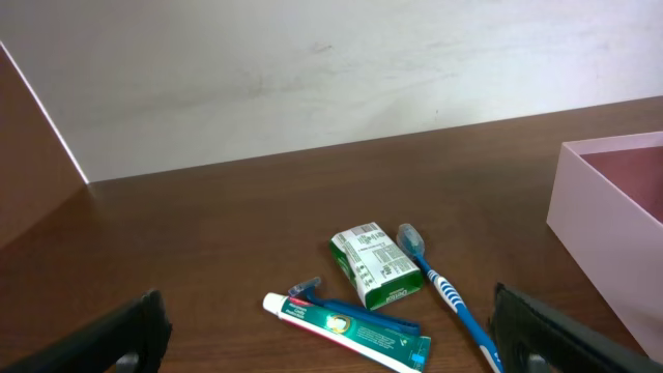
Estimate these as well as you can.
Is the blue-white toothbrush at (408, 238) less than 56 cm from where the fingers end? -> Yes.
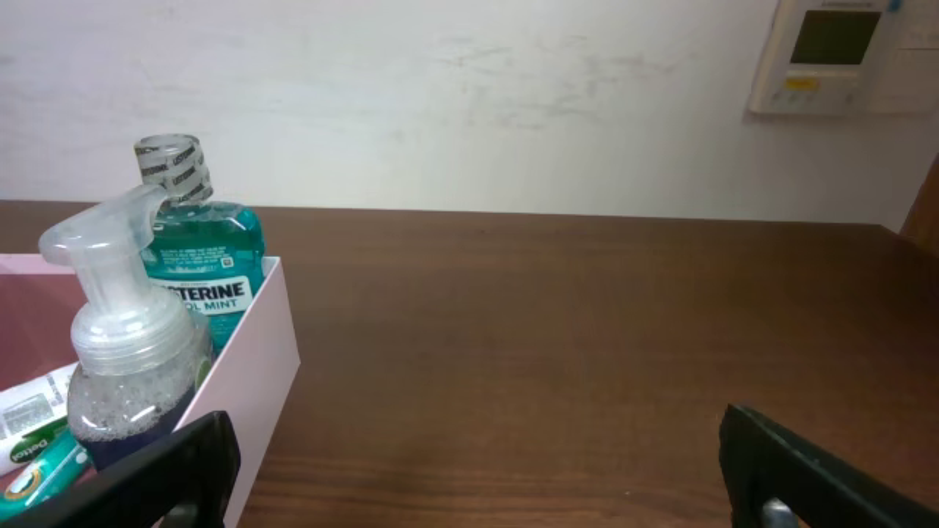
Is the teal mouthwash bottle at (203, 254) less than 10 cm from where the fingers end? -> No.
